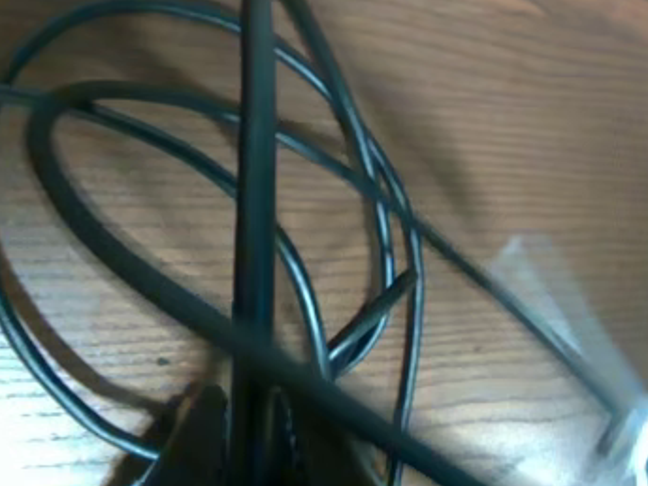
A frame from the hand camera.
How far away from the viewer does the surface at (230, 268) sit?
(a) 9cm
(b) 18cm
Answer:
b
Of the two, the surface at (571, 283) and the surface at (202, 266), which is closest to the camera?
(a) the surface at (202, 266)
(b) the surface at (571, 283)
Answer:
a
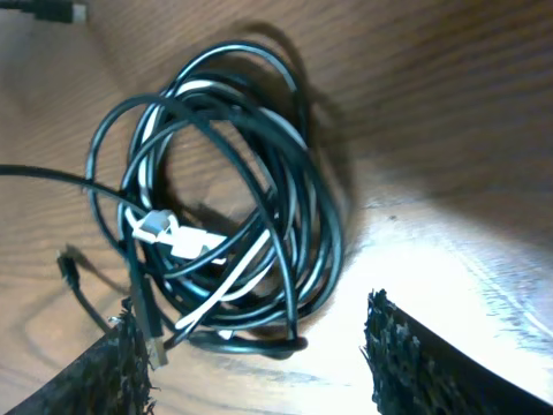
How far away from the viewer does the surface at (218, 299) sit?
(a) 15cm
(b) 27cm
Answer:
a
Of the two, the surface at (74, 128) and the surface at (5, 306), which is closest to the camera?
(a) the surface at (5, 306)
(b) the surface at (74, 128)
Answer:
b
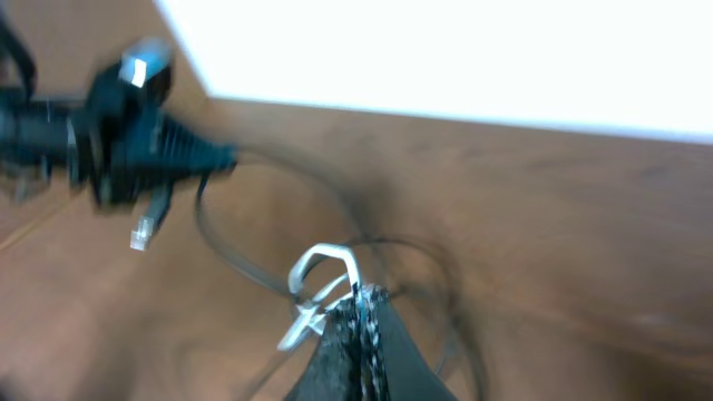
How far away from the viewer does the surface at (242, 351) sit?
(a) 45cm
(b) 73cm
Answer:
a
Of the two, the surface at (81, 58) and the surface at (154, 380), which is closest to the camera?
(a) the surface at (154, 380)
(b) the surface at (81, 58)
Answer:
a
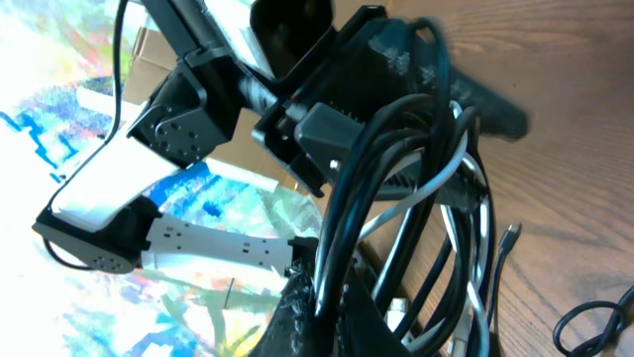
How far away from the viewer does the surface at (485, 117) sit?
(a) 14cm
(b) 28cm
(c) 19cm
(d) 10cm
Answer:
a
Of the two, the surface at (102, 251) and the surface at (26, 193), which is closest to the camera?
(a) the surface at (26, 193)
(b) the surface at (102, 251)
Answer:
b
